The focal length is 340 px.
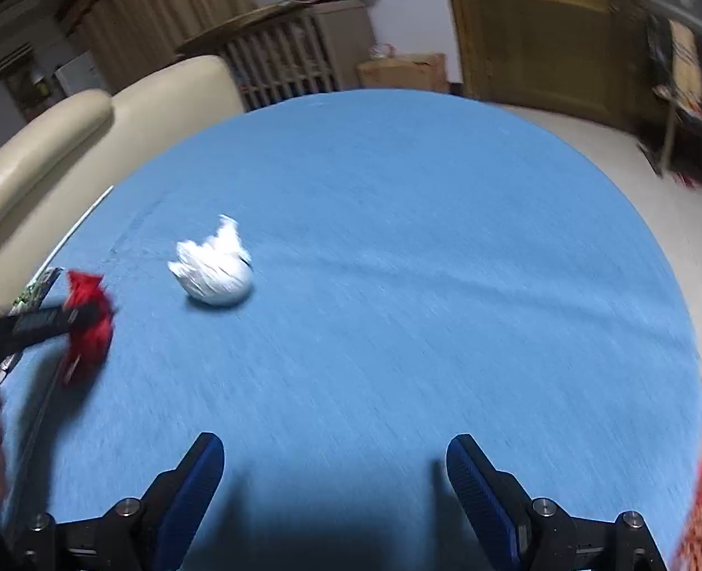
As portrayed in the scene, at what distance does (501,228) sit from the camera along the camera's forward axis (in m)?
0.219

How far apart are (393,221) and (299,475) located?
17.9cm

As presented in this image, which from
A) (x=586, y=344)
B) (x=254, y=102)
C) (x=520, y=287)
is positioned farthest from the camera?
(x=254, y=102)

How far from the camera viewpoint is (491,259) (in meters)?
0.201

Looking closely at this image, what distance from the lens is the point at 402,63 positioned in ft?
5.597

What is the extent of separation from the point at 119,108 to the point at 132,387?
708mm

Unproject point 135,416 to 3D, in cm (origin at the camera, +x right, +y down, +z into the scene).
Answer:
(-13.8, 7.8, 17.5)

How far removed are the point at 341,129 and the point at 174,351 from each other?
32.7 centimetres

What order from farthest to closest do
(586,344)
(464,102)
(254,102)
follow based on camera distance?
1. (254,102)
2. (464,102)
3. (586,344)

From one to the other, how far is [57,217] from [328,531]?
72.8 centimetres

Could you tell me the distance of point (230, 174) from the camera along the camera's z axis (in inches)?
15.25

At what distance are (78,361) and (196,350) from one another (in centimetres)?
11.7

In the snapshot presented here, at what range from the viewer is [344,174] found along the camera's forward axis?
0.312 m

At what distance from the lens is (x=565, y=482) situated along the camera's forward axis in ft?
0.348

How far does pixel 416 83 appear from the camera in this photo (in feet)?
5.761

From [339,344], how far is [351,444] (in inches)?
2.21

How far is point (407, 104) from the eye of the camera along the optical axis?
43.0cm

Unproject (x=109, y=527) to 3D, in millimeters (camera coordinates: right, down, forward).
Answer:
(-57, 54, 50)

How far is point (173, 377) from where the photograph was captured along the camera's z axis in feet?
0.626

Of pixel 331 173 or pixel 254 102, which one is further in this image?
pixel 254 102

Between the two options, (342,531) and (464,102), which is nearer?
(342,531)

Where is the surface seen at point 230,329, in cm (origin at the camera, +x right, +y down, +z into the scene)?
(-7.7, 2.6, 20.7)

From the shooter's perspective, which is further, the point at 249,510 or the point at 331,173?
the point at 331,173
